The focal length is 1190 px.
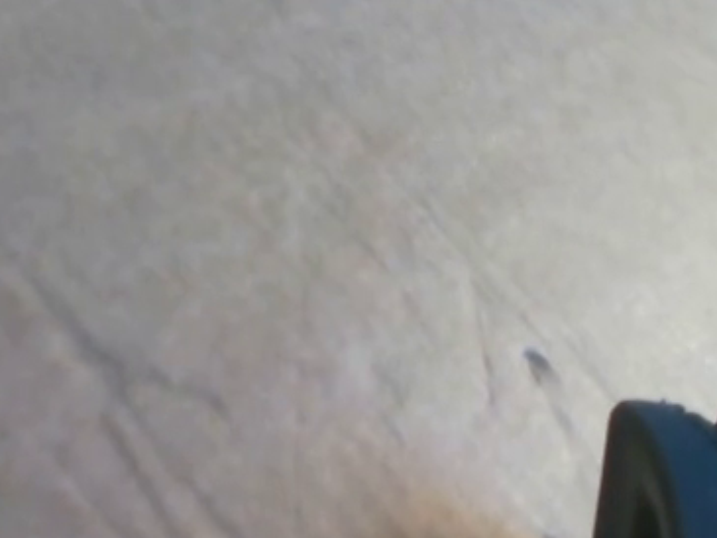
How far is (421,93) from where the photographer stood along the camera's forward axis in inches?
7.11

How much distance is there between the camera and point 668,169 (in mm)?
207

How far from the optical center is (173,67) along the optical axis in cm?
15.4

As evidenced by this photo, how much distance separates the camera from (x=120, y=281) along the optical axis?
0.129m

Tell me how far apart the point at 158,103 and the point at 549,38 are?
91mm

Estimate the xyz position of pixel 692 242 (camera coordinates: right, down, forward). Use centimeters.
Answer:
(5.3, -0.4, 19.7)

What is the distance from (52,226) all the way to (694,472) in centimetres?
7.0

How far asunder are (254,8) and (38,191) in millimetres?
55

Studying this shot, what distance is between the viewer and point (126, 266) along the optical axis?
0.130m

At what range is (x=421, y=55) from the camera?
18.7cm

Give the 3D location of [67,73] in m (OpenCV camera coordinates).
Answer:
(-0.036, -0.024, 0.143)

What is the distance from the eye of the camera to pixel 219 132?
151 millimetres

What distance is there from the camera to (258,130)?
0.155 m

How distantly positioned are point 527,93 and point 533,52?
0.044ft

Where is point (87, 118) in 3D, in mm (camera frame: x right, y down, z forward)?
(-32, -18, 140)

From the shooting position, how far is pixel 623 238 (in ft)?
0.612

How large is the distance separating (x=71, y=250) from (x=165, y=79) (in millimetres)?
34
